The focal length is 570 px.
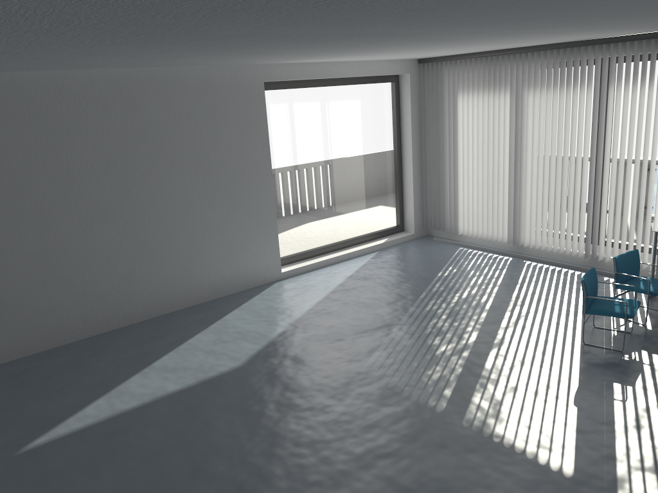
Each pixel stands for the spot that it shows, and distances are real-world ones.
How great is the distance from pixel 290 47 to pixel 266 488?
3878 millimetres

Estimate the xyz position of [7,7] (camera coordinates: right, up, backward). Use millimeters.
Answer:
(-1328, 988, -2353)

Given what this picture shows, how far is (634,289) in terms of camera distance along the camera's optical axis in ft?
21.1

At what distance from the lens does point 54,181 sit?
6.60 meters

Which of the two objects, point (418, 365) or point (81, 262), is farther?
point (81, 262)

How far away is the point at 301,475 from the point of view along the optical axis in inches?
169

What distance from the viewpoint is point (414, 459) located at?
4388 mm

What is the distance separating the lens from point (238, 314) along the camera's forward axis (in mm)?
7539

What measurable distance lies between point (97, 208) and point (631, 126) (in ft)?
22.6

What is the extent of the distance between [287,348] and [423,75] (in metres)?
5.87

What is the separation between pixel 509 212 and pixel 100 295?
20.4 feet

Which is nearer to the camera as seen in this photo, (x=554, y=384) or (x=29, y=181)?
(x=554, y=384)

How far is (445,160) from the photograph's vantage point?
996 cm

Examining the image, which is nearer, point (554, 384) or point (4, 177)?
point (554, 384)

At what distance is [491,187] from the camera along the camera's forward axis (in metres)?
9.42

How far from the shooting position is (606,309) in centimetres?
591

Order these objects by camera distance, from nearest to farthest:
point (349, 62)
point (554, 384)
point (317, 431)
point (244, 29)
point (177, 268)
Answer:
point (244, 29)
point (317, 431)
point (554, 384)
point (177, 268)
point (349, 62)

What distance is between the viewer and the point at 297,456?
452 cm

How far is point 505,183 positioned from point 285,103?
146 inches

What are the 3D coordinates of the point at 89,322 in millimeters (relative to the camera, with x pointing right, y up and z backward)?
(-2991, -951, -7120)

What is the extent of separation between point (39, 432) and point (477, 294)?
5.36 m

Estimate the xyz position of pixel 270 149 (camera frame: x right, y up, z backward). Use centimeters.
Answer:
(-89, 149, -874)

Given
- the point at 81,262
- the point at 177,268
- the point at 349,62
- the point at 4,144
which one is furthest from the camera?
the point at 349,62
